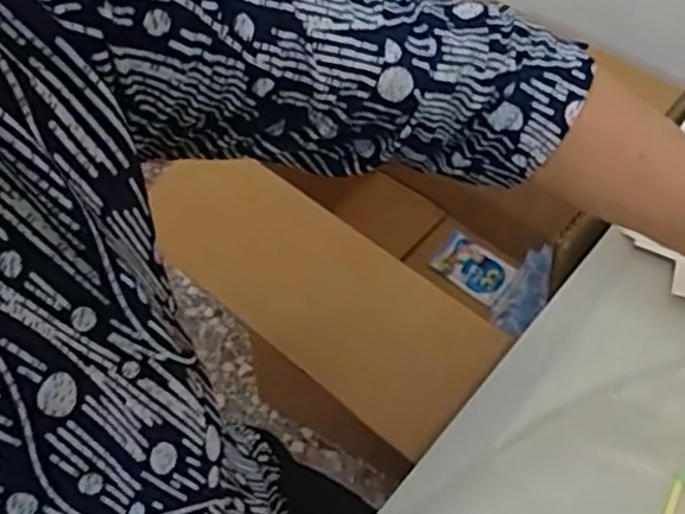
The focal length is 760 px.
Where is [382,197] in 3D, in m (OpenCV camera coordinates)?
(0.057, -0.083, 1.062)

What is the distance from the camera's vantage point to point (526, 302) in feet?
2.736

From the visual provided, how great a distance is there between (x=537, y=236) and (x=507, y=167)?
581mm

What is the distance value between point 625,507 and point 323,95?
283 mm

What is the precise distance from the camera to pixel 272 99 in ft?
0.956

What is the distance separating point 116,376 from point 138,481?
48mm

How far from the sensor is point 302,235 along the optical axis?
25.61 inches

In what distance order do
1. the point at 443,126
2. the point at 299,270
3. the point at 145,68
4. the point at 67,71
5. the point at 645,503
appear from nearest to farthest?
the point at 67,71 < the point at 145,68 < the point at 443,126 < the point at 645,503 < the point at 299,270

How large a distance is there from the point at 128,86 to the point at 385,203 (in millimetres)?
815

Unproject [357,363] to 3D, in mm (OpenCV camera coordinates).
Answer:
(13, 86, 612)

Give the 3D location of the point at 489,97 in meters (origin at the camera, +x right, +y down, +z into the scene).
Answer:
(0.067, -0.073, 0.344)

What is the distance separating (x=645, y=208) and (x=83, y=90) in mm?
248

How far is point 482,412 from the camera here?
1.494 ft

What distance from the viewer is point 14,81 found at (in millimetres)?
217

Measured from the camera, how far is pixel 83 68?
9.12 inches

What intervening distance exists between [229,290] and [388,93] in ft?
1.163

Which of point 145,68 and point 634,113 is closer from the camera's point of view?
point 145,68

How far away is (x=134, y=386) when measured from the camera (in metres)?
0.297

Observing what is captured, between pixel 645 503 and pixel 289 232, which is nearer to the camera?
pixel 645 503

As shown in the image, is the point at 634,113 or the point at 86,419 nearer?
the point at 86,419

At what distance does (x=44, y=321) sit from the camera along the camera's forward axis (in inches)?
9.90

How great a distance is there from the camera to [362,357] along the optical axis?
0.614m

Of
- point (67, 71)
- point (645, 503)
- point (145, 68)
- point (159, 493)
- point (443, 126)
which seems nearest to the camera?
point (67, 71)
